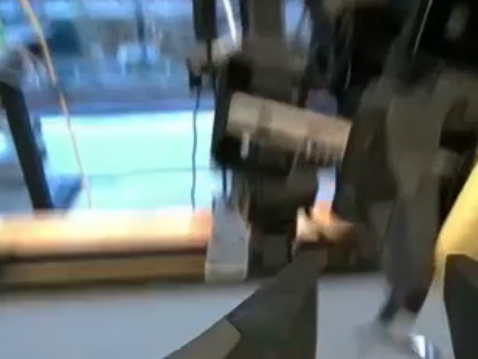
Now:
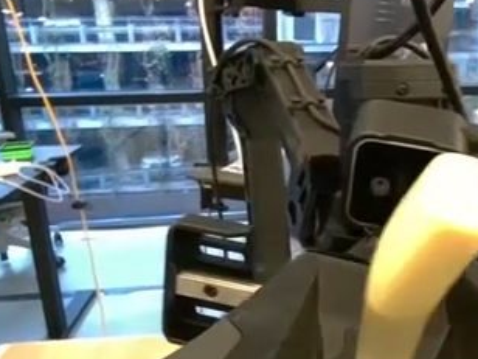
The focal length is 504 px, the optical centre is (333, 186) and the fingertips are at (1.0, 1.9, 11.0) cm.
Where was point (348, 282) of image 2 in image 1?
[421, 117]
